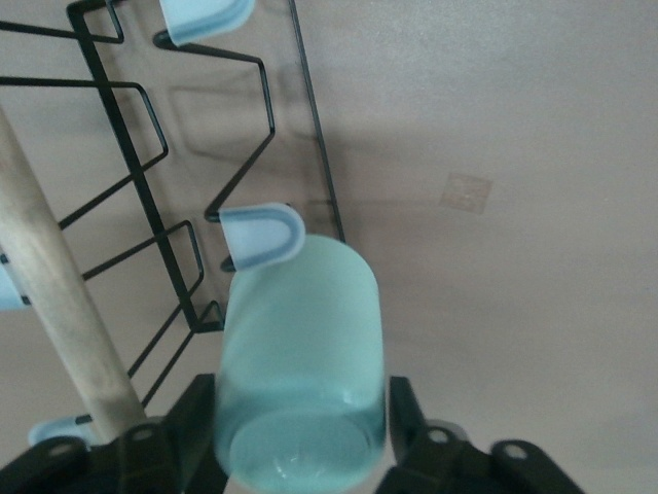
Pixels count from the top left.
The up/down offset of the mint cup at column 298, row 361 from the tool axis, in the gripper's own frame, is 3 centimetres up.
